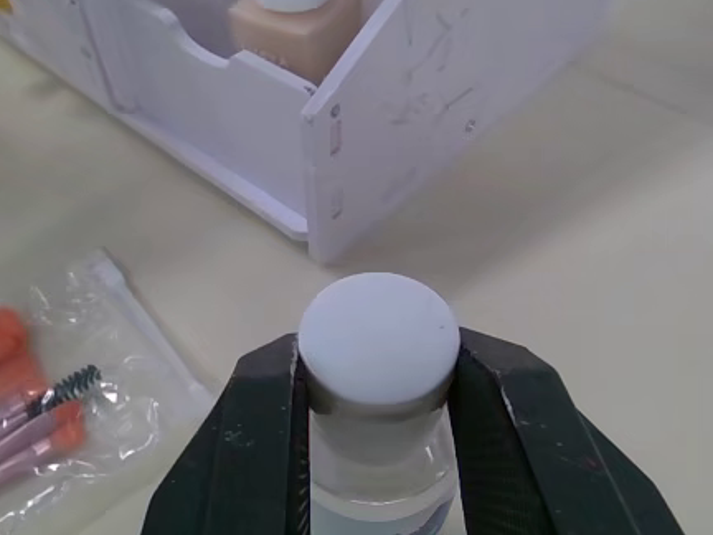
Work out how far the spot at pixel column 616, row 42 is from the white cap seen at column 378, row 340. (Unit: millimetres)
291 mm
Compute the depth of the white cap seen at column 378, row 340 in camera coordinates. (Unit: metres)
0.09 m
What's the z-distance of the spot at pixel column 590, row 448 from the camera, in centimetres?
7 cm
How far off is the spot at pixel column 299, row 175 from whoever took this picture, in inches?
8 in
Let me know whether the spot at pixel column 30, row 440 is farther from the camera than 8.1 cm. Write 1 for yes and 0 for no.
1
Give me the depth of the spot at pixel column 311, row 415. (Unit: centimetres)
9 cm
